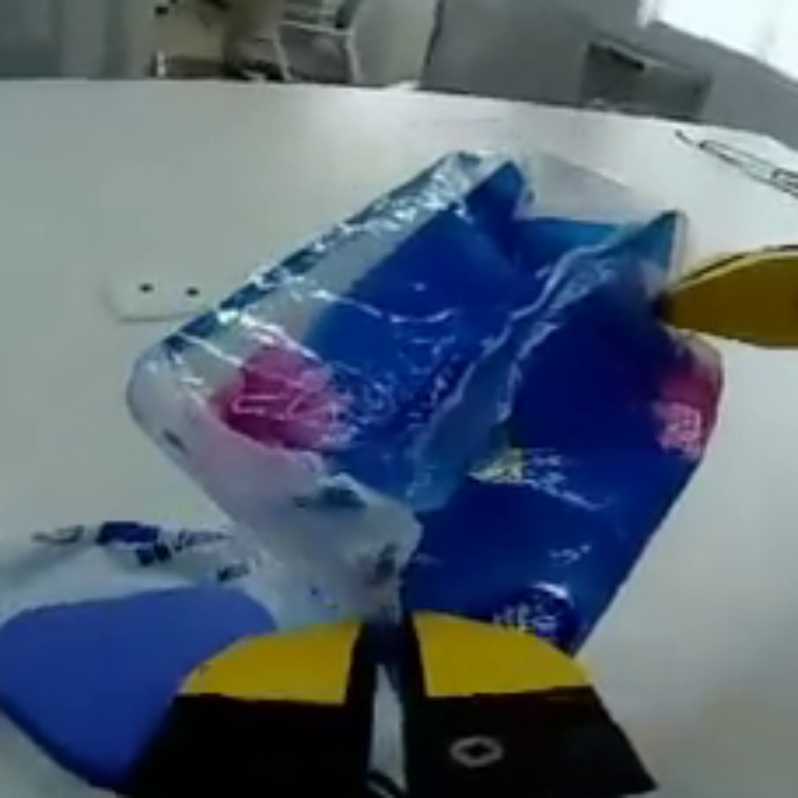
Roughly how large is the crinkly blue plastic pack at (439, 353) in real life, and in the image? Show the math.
True size ≈ 10.2 cm
Opposite edges: (325, 234), (636, 557)
Apparent size = √((636 - 325)² + (557 - 234)²) = 448 px
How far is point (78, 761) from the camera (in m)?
0.174
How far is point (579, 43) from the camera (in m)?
2.107
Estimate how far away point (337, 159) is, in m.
0.850
